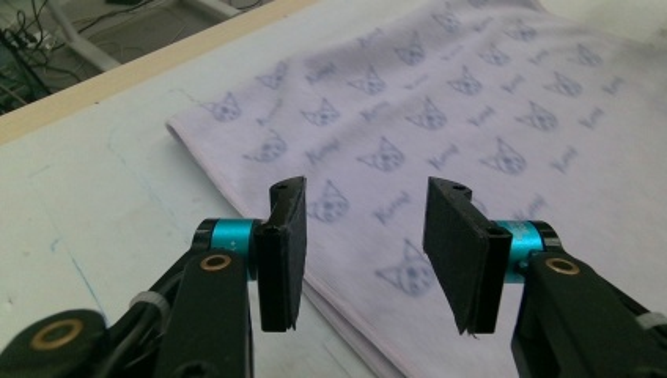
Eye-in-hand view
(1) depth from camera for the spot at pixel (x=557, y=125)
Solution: 25.4 centimetres
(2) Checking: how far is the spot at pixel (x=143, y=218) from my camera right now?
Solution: 20.8 centimetres
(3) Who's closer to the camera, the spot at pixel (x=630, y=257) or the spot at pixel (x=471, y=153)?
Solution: the spot at pixel (x=630, y=257)
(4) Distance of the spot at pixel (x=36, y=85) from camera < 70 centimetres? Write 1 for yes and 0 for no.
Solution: 0
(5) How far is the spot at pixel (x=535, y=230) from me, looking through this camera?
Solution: 8.1 centimetres
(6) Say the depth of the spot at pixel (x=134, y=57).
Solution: 141.5 centimetres
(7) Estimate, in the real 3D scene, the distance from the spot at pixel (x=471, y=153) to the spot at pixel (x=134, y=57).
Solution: 158.9 centimetres
